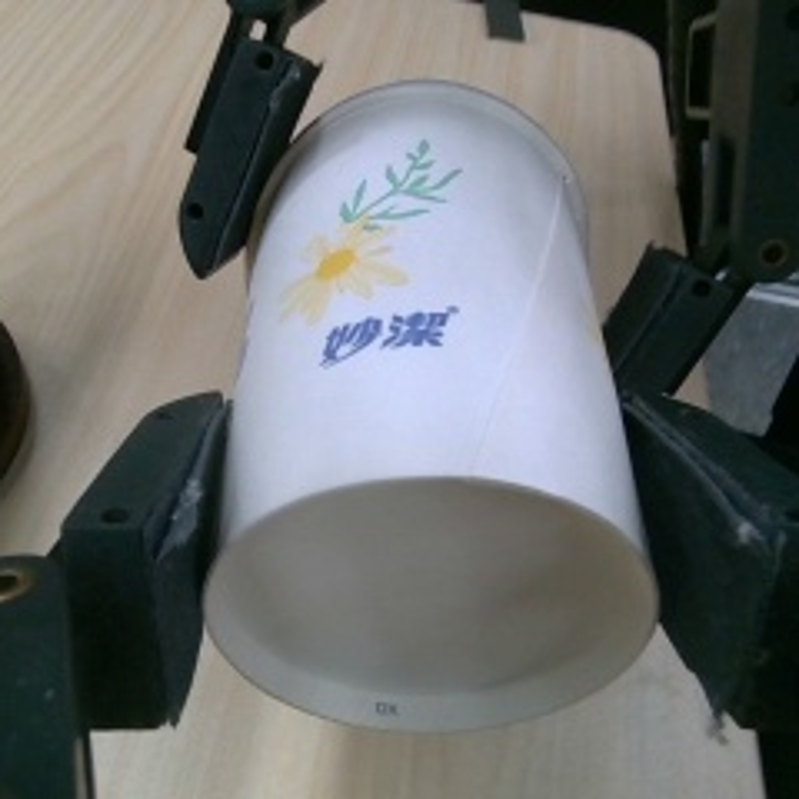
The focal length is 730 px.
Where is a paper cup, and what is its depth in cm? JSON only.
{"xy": [431, 600], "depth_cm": 8.0}
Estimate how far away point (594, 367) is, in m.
0.09
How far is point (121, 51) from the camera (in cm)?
34.5
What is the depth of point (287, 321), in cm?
8.7
